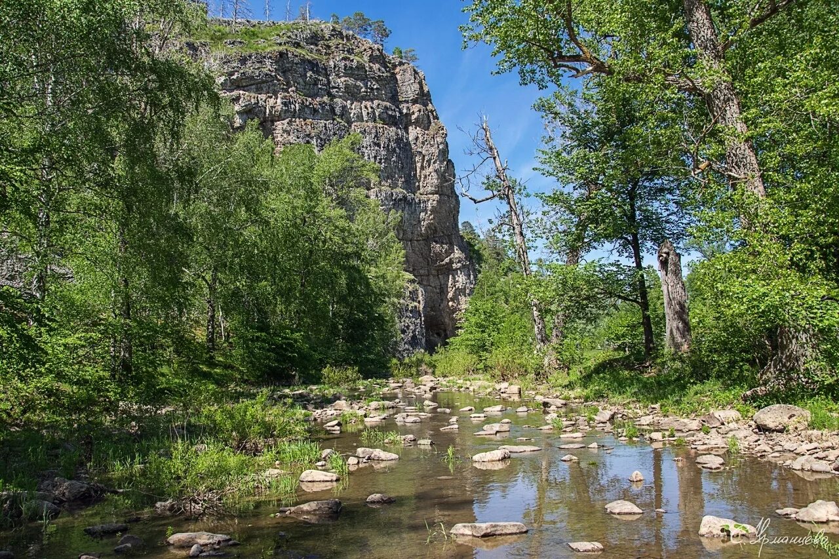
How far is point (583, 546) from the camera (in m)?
5.71
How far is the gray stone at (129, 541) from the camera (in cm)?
635.2
